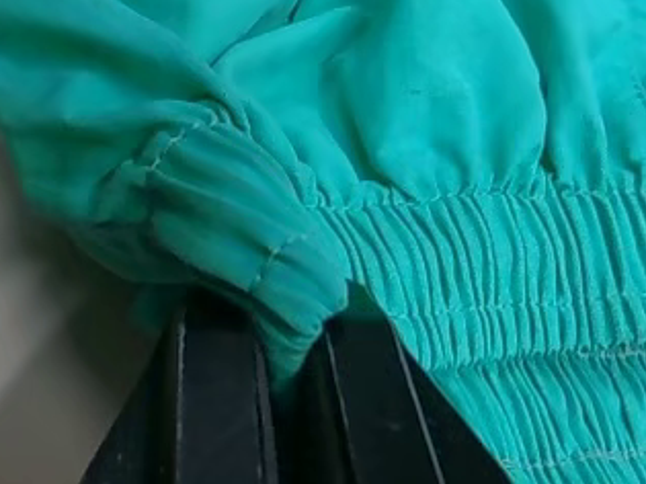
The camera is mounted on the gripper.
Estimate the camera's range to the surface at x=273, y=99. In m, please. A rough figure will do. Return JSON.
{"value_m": 0.12}

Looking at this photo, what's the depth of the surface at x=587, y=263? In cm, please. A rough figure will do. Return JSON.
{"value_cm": 11}

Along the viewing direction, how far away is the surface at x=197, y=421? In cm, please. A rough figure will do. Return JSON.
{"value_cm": 7}

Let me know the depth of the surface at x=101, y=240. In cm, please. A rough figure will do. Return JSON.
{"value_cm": 9}

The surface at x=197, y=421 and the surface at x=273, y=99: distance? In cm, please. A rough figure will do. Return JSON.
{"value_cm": 6}

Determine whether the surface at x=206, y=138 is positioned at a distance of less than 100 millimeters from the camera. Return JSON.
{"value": true}

